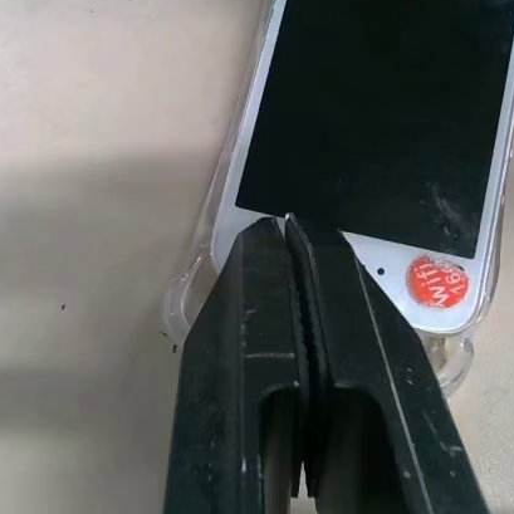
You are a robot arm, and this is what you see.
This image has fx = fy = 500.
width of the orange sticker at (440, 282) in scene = 1 centimeter
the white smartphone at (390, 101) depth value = 10 centimeters
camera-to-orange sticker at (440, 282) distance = 9 centimeters
